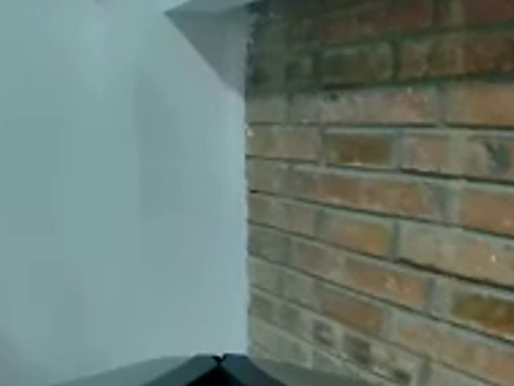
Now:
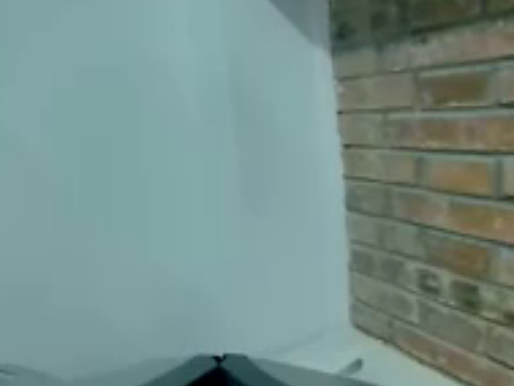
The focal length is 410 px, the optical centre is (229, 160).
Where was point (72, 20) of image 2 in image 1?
out of view
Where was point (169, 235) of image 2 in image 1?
[66, 268]
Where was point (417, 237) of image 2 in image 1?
[314, 289]
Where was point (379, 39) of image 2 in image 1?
[290, 90]
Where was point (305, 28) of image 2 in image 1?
[221, 70]
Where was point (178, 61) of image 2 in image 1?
[88, 89]
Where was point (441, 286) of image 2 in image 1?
[334, 339]
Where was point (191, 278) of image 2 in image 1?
[87, 313]
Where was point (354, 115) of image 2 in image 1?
[261, 161]
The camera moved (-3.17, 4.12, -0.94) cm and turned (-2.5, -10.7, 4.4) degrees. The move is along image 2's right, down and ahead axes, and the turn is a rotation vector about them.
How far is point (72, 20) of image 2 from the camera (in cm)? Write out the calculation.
Match in image 1: out of view, so can't triangulate
Depth by eye: about 67.0 cm
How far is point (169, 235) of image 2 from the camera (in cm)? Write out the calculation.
Match in image 1: (66, 268)
Lens distortion: too large to triangulate
Depth by eye: about 77.4 cm
